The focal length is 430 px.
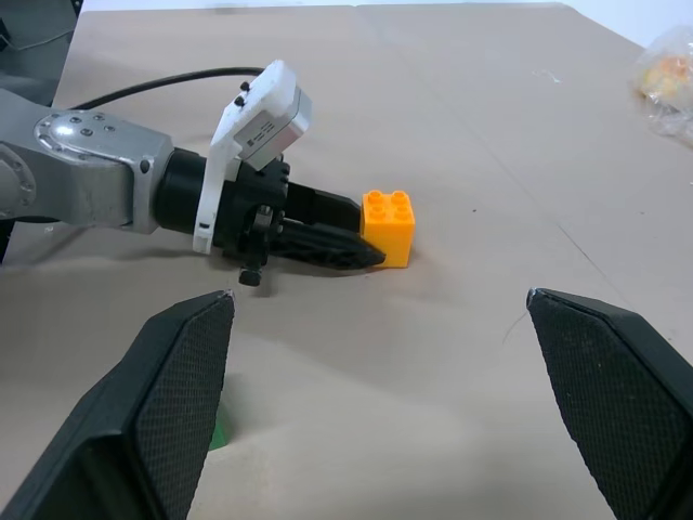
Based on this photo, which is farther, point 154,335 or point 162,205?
point 162,205

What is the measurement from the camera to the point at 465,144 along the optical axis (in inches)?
16.28

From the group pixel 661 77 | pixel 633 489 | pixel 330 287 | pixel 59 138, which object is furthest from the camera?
pixel 661 77

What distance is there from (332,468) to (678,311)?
0.821ft

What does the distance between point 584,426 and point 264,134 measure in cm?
18.2

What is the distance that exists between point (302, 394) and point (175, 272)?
11.6 cm

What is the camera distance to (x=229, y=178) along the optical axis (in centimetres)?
22.5

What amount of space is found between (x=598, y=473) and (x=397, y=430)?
0.457 feet

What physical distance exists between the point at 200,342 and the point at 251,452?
13.8cm

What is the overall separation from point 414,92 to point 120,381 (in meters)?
0.49

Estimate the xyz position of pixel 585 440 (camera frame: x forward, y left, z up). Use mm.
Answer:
(78, -46, -34)

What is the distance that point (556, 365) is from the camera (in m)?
0.09

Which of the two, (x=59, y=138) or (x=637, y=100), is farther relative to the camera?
(x=637, y=100)

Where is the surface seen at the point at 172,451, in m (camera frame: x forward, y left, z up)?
(0.066, 0.026, -0.030)

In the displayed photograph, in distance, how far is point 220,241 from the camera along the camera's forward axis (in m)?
0.24

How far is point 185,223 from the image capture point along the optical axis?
0.24 metres

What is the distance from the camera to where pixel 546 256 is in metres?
0.31

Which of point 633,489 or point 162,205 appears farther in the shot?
point 162,205

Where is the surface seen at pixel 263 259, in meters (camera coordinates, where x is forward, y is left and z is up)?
(0.241, 0.043, 0.000)

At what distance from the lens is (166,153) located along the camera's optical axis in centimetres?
23.4

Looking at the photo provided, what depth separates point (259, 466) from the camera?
19.2 centimetres

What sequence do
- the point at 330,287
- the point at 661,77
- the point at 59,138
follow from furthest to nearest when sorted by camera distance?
the point at 661,77 → the point at 330,287 → the point at 59,138

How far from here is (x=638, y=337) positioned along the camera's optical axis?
0.231 feet
